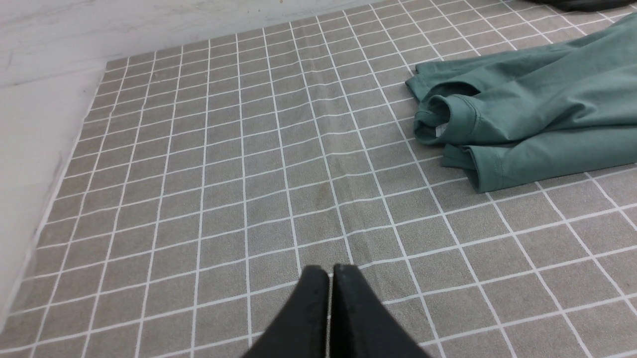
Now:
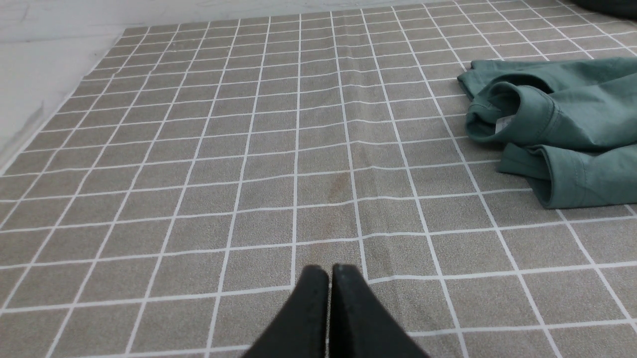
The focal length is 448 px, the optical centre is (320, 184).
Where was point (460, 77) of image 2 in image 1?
[407, 82]
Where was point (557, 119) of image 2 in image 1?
[479, 124]
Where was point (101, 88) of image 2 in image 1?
[104, 128]
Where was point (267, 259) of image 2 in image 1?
[278, 263]
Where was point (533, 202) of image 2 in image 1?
[468, 189]
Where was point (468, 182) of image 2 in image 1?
[420, 178]
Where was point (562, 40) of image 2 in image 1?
[490, 31]
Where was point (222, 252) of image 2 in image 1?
[243, 262]
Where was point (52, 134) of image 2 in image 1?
[75, 178]
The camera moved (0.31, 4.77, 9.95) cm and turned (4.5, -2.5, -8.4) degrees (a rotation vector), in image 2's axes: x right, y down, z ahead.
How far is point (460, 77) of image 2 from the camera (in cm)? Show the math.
Match in image 1: (407, 82)
Lens distortion: small
Without the rotation = (407, 82) rotated by (-4.5, 2.5, 8.4) degrees = (438, 133)
Disparity in y = 133 - 77 = 56 px
Pixels from centre = 133 - 184 = -51 px
Depth = (focal length × move down - pixels from centre × move ahead) / disparity = (448 × 4.77 - (-51) × 9.95) / 56 = (2136.96 - (-507.45)) / 56 = 2644.41 / 56 = 47.2 cm
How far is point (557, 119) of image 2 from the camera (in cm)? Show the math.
Match in image 1: (479, 124)
Lens distortion: small
Without the rotation = (479, 124) rotated by (-4.5, 2.5, 8.4) degrees = (505, 184)
Disparity in y = 184 - 119 = 65 px
Pixels from centre = 184 - 184 = 0 px
Depth = (focal length × move down - pixels from centre × move ahead) / disparity = (448 × 4.77 - 0 × 9.95) / 65 = (2136.96 - 0) / 65 = 2136.96 / 65 = 32.9 cm
